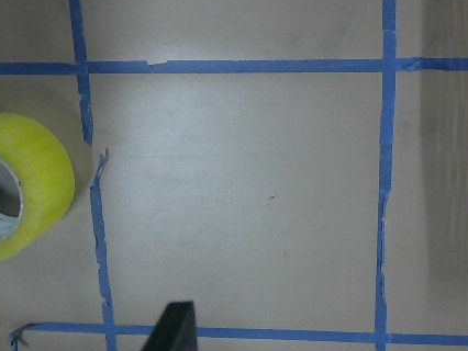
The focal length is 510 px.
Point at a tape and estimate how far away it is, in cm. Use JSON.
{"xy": [13, 139], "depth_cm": 38.7}
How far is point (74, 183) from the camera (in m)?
0.433
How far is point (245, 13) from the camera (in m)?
0.388
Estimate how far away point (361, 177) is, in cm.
41.1
